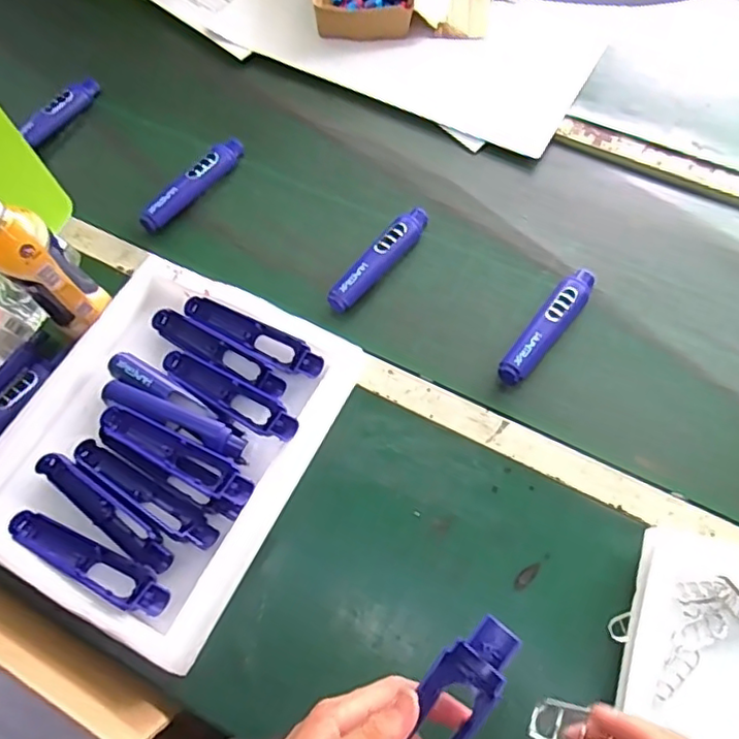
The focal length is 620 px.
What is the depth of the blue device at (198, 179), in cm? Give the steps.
Endpoints: (144, 227), (240, 142)
Real size: about 16.8 cm
Apparent size = sqrt((240 - 144)^2 + (227 - 142)^2) = 128 px
Distance from the camera = focal length * real size / apparent size = 620 * 16.8 / 128 = 81.4 cm
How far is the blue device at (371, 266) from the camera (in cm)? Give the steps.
Endpoints: (330, 307), (425, 212)
Real size: about 16.4 cm
Apparent size = sqrt((425 - 330)^2 + (307 - 212)^2) = 134 px
Distance from the camera = focal length * real size / apparent size = 620 * 16.4 / 134 = 75.9 cm
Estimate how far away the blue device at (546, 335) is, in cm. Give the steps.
Endpoints: (589, 271), (504, 384)
Real size: about 16.3 cm
Apparent size = sqrt((589 - 504)^2 + (384 - 271)^2) = 141 px
Distance from the camera = focal length * real size / apparent size = 620 * 16.3 / 141 = 71.7 cm
